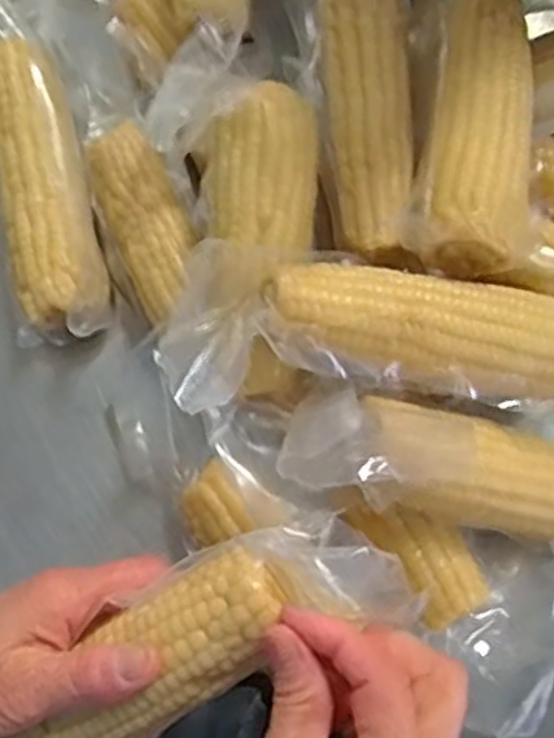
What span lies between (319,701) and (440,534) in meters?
0.14

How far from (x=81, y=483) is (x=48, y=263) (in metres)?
0.12

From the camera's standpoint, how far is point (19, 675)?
0.32 m

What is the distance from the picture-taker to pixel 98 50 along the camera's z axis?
0.52 m

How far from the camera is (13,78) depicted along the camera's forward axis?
478mm

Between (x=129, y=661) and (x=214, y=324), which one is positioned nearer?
(x=129, y=661)

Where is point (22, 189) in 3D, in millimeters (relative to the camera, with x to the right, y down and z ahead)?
(-137, -96, 462)

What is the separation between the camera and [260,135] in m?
0.41

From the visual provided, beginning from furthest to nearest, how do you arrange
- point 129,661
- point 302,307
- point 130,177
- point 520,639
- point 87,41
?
point 87,41 → point 130,177 → point 520,639 → point 302,307 → point 129,661

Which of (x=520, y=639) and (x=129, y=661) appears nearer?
(x=129, y=661)

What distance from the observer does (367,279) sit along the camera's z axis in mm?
388

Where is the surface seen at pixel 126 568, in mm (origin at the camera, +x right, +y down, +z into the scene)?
(-63, 83, 352)

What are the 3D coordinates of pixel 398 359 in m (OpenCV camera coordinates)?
(0.055, -0.004, 0.393)

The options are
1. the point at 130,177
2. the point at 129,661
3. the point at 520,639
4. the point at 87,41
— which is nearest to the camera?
the point at 129,661

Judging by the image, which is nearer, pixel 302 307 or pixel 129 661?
pixel 129 661

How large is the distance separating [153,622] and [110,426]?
17.0 cm

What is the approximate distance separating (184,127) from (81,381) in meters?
0.15

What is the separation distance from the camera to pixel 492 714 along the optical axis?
1.376 ft

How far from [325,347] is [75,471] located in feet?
0.58

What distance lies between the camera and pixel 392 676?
28.6 cm

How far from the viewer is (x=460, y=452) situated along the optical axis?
1.260 ft

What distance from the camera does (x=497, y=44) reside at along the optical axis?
0.44 m

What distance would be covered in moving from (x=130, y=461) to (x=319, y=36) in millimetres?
244
